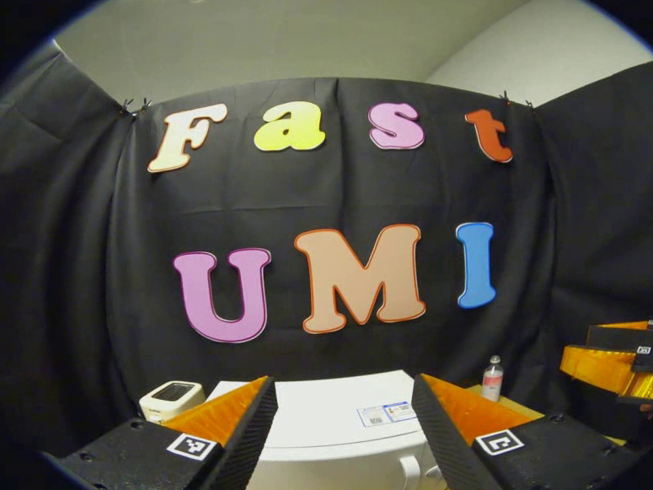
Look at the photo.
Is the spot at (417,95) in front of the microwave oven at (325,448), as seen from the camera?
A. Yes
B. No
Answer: B
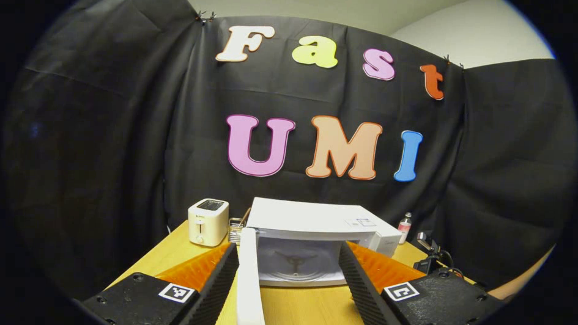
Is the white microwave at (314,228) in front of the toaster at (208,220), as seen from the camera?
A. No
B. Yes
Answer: B
